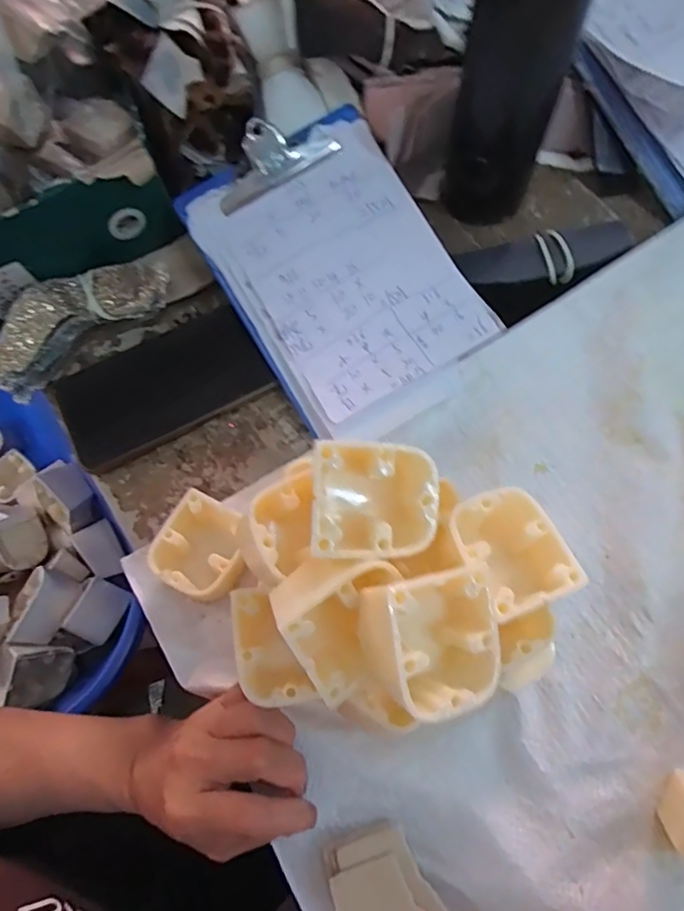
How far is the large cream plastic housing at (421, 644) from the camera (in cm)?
23.0
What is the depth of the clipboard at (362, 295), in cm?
38.2
